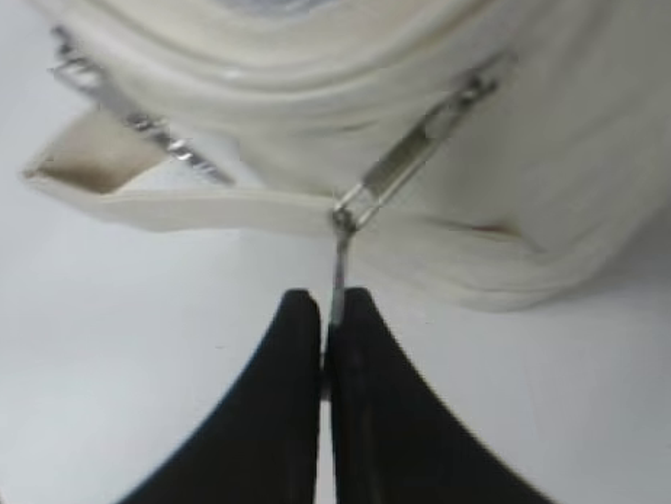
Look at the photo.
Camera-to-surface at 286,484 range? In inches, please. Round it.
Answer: approx. 3 in
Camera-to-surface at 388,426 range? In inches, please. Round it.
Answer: approx. 3 in
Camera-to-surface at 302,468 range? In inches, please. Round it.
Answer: approx. 3 in
